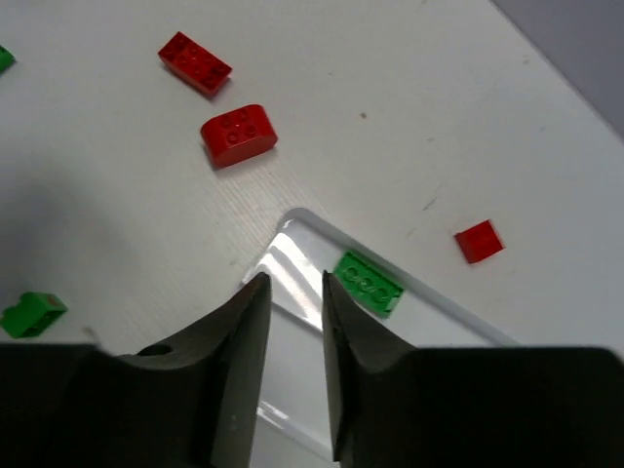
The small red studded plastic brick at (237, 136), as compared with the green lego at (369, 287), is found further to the left in the image.
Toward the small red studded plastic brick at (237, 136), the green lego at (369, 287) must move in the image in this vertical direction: up.
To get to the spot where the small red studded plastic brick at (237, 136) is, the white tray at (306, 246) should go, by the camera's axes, 0.059 m left, 0.094 m up and 0.028 m back.
